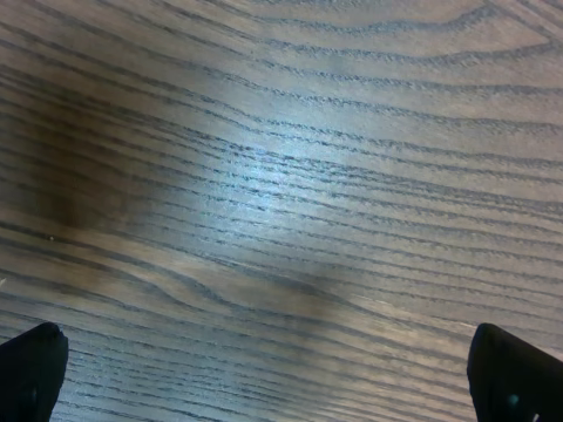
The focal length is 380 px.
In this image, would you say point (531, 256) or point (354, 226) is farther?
point (531, 256)

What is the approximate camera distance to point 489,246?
6.35 inches

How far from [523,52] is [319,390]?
0.156 metres

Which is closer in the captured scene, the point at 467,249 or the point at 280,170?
the point at 280,170

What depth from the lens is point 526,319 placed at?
17.1cm

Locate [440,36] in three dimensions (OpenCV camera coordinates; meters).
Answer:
(0.059, -0.065, 0.145)

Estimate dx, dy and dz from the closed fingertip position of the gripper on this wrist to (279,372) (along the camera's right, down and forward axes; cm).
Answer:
(0.5, 2.7, 4.8)

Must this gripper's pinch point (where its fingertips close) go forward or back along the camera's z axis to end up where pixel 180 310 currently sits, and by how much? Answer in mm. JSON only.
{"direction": "forward", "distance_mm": 36}

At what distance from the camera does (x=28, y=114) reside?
11.2 centimetres

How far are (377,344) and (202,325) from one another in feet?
0.229

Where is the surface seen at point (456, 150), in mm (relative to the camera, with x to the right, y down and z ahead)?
(68, -24, 152)

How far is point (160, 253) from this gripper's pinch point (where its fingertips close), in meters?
0.051

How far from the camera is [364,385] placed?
0.153 metres

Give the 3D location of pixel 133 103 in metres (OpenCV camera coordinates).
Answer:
(-0.048, -0.034, 0.120)

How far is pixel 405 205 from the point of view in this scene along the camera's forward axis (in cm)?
14.9

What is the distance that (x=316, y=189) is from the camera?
5.46 inches

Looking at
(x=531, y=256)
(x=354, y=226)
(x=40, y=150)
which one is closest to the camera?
(x=40, y=150)

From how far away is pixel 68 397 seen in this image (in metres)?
0.124

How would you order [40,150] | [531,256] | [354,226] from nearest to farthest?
[40,150] < [354,226] < [531,256]

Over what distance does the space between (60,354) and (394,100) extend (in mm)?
134

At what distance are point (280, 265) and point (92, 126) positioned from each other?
3.10 inches

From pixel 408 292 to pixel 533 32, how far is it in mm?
115

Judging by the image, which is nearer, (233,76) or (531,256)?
(233,76)

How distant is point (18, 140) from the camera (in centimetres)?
11.2

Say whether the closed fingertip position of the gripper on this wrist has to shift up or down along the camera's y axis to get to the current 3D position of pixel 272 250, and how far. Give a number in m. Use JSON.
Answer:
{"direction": "up", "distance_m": 0.020}

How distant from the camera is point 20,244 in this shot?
0.115 m

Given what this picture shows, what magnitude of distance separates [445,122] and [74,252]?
5.57 inches
